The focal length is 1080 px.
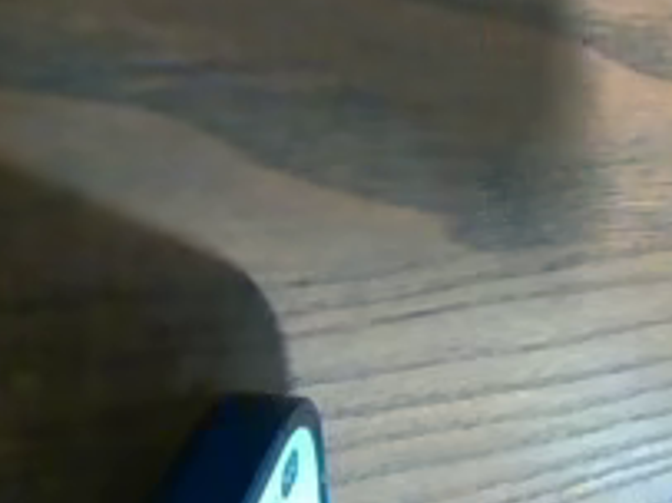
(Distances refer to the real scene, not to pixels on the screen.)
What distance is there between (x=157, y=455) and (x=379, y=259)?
0.027 meters

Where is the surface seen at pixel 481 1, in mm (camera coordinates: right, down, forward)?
(14, -23, 100)

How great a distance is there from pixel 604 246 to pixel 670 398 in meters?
0.033

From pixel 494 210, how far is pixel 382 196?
0.050 feet

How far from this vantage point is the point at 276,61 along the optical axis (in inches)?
3.52

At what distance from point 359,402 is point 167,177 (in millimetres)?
34

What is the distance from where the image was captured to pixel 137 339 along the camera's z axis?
91 mm

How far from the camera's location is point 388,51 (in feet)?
0.313

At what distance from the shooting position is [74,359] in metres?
0.089

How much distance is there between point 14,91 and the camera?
0.079 metres

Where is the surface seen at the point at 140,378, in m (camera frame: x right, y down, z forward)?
(-0.016, 0.011, 0.093)

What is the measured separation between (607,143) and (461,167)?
21 mm

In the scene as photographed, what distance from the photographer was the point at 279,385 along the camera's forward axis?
0.102 meters

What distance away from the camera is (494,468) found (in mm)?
126

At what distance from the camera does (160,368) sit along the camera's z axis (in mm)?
94

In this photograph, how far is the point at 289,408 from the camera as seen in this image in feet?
0.322

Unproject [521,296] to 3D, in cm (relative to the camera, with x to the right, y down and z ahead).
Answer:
(2.1, 0.5, 11.8)

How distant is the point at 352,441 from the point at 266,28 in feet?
0.145
